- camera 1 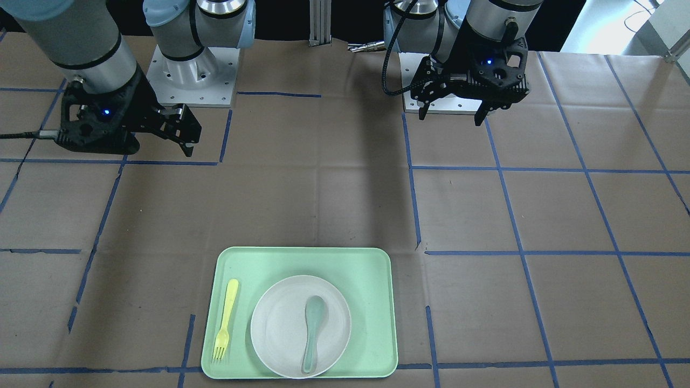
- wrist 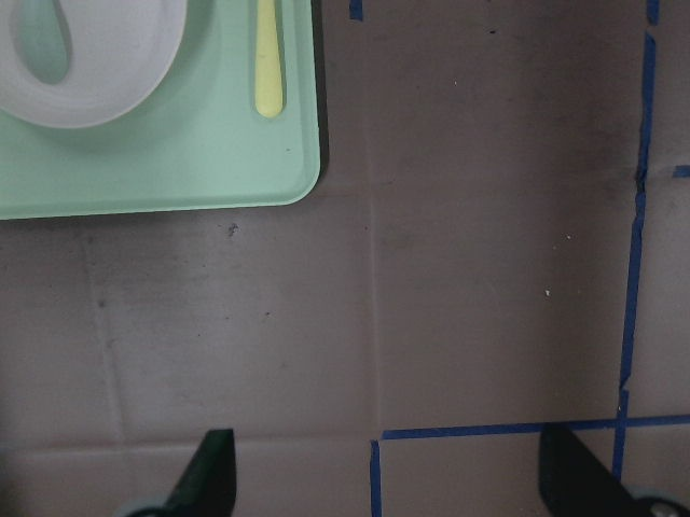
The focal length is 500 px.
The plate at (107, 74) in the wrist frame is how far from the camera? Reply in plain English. Around 40.0 centimeters.
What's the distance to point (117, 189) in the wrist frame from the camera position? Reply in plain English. That's 42.2 centimeters.
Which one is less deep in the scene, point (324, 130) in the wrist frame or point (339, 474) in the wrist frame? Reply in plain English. Looks like point (324, 130) in the wrist frame.
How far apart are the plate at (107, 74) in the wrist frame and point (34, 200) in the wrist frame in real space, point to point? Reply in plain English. Around 12.5 centimeters, point to point.
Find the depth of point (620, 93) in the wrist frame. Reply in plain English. I'd say 40.7 centimeters.
